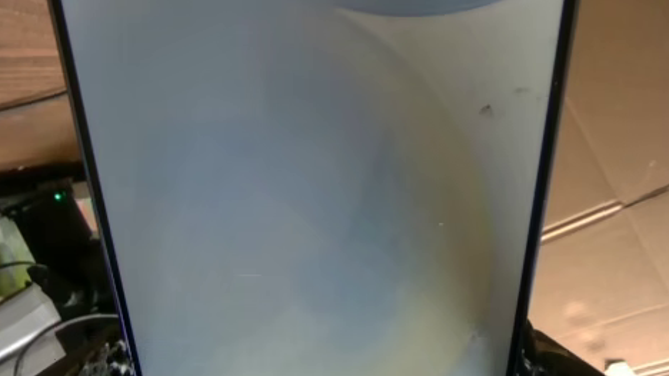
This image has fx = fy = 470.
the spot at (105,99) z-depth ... 6.9 cm
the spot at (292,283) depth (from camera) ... 8.0 cm
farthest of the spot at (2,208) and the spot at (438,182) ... the spot at (2,208)
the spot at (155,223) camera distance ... 7.6 cm
